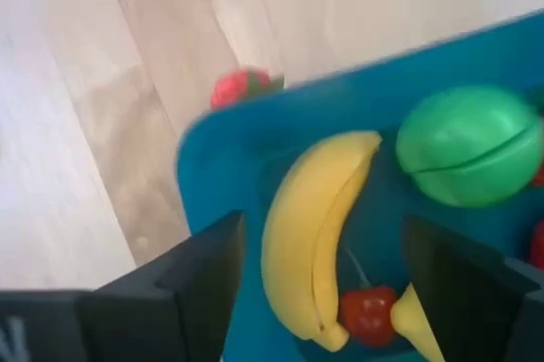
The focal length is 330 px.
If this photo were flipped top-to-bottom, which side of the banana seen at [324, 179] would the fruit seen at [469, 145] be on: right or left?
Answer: right
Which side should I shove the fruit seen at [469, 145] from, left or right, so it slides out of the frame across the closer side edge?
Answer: left
